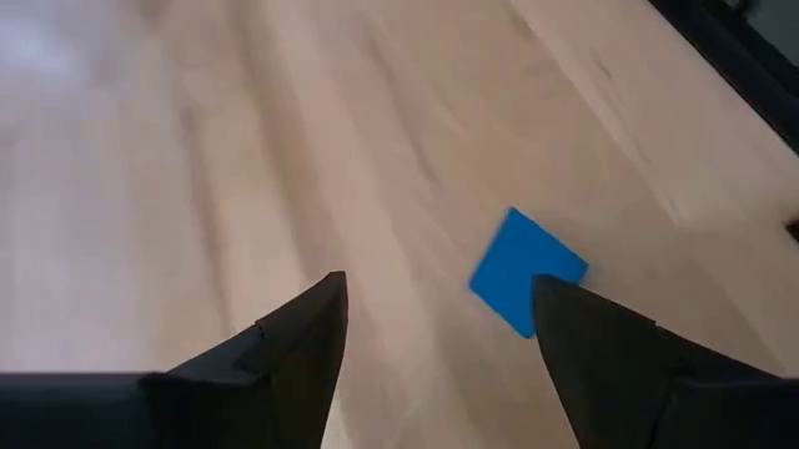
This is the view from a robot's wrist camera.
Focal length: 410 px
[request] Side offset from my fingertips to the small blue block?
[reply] 3.0 centimeters to the right
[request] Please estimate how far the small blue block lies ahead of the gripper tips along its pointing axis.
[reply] 2.6 centimeters
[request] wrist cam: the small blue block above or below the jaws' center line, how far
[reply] 0.2 centimeters up
